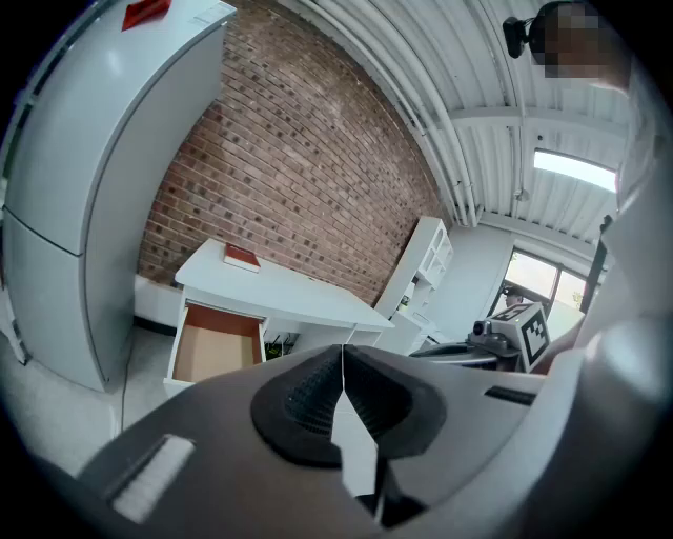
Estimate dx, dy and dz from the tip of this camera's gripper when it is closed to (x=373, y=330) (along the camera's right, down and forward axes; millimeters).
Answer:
(211, 357, 884)

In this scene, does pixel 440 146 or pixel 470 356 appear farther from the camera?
pixel 440 146

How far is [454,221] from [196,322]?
142.43 inches

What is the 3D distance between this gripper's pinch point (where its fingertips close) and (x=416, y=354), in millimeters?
122

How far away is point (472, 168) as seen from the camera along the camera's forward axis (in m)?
1.55

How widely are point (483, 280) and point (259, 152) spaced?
3078mm

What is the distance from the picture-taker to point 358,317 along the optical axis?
34.65 inches

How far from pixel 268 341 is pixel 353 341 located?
0.68 m

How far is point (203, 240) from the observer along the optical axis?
760 mm

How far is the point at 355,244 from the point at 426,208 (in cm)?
128.4

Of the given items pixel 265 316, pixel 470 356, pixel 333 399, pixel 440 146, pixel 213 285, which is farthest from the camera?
pixel 440 146

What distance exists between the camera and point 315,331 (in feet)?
3.72

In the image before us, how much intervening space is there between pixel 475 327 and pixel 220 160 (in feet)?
3.98

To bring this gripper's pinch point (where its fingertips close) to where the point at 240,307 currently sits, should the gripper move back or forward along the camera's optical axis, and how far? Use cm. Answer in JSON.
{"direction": "forward", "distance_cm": 38.7}

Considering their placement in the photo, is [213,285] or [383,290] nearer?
[213,285]

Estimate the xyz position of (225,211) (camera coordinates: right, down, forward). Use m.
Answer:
(-0.672, -0.331, 0.786)

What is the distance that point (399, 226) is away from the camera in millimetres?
1715

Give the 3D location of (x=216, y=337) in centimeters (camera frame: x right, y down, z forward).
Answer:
(-48.2, 27.1, 49.7)

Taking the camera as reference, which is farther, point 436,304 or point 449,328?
point 436,304

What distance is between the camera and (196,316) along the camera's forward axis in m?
0.44

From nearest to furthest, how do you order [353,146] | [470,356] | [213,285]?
[470,356]
[213,285]
[353,146]

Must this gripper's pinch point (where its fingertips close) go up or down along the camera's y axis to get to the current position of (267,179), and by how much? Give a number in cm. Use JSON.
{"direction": "up", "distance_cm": 59.6}

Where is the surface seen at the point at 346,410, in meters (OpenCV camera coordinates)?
(0.044, 1.043, 0.937)

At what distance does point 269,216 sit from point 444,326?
2.63 m

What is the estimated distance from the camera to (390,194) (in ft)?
4.84

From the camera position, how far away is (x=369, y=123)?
1077 millimetres

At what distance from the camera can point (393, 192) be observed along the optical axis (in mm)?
1493
